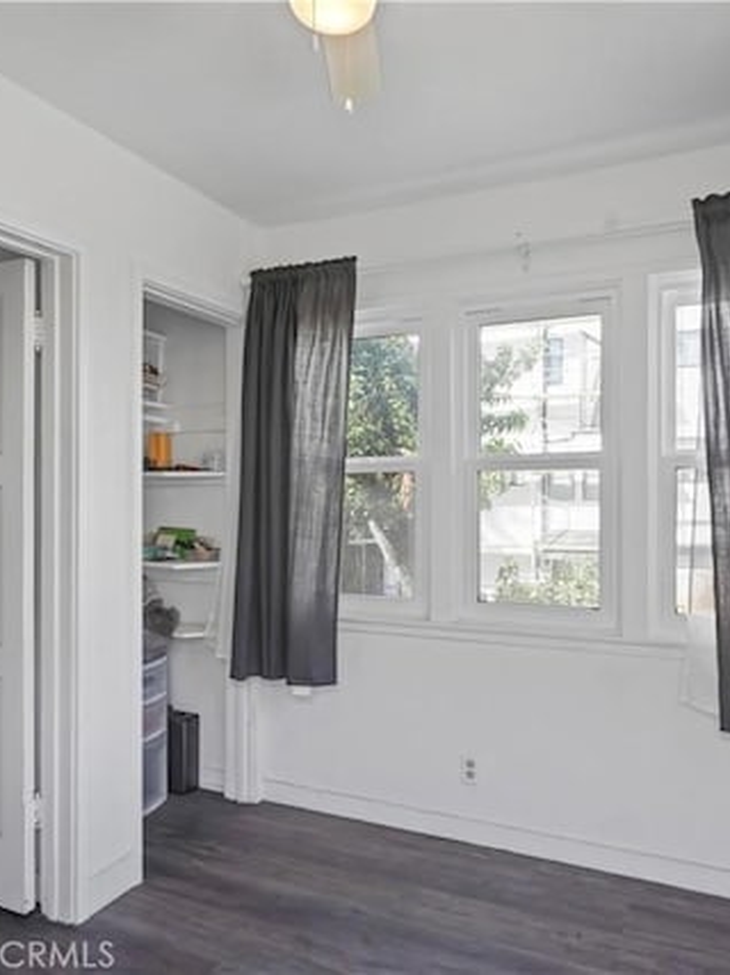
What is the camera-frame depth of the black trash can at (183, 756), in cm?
320.5
